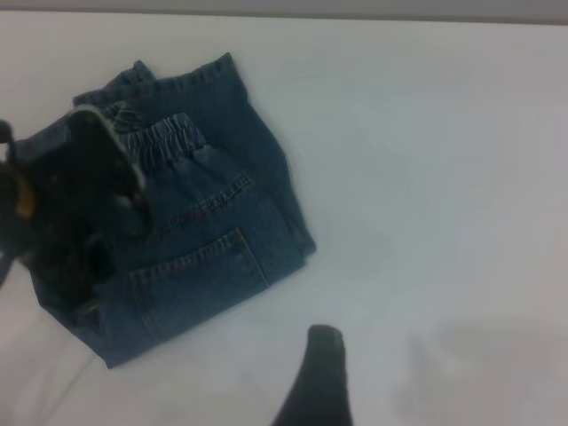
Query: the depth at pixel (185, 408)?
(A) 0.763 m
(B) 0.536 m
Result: (B)
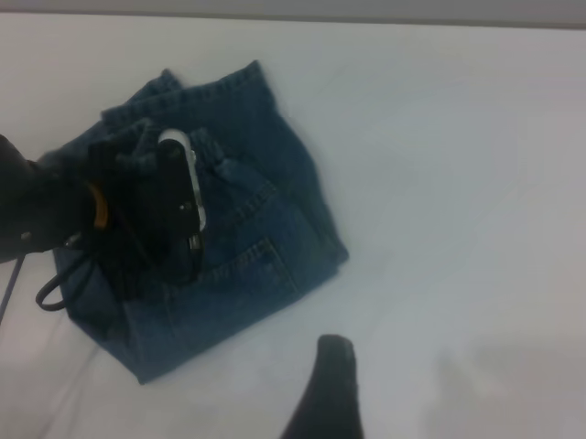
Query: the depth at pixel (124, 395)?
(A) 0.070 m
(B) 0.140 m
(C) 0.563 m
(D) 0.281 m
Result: (C)
